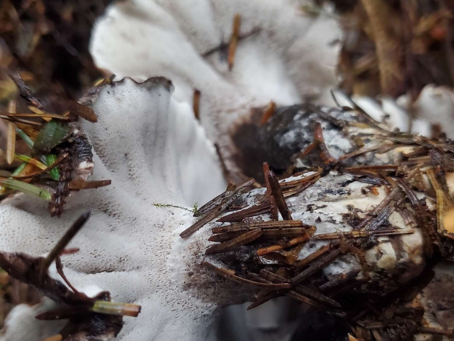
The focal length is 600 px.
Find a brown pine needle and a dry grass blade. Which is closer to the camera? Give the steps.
Brown pine needle: pixel (234, 41), depth ~ 17.1 cm
Dry grass blade: pixel (10, 142), depth ~ 13.8 cm
Depths: 13.8 < 17.1
Closer: dry grass blade
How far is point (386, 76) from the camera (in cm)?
20.3
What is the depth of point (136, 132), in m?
0.131
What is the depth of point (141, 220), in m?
0.132
